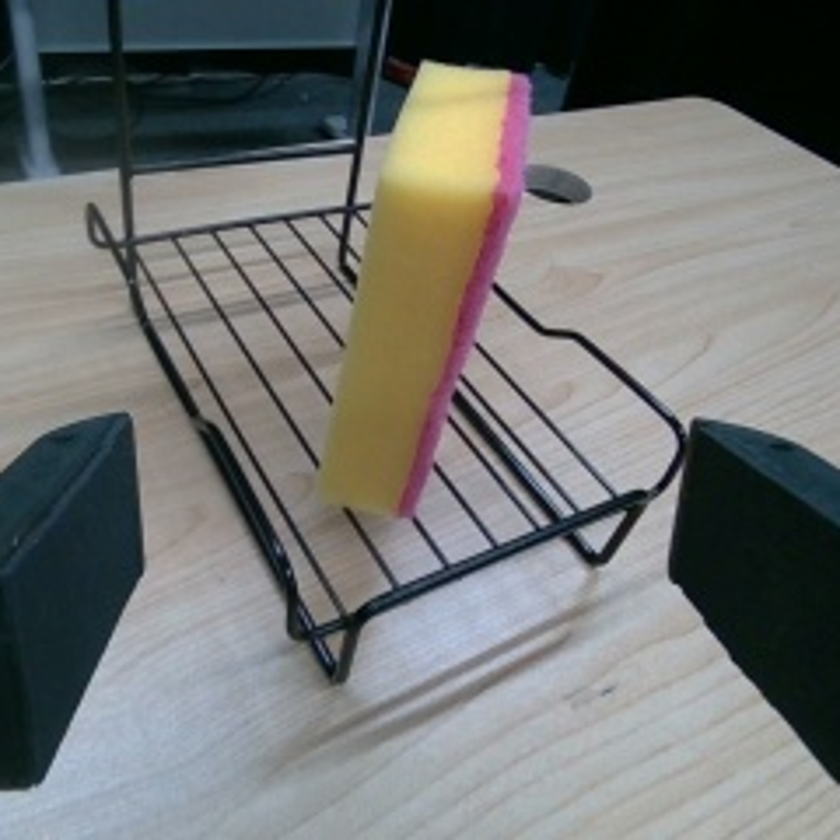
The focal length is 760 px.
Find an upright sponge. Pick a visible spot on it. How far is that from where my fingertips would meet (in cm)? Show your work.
Where the fingertips would meet: at (397, 471), depth: about 11.4 cm
Upright sponge: at (425, 278), depth: about 16.9 cm
Forward = object depth - fingertip depth = 16.9 - 11.4 = 5.5 cm
Right of the fingertips: about 1.1 cm
Down from the fingertips: about -3.9 cm
Total distance = sqrt(forward^2 + right^2 + down^2) = sqrt(5.5^2 + 1.1^2 + (-3.9)^2) = 6.8 cm
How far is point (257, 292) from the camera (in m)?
0.356
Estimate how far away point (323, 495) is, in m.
0.229
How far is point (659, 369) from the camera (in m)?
0.356
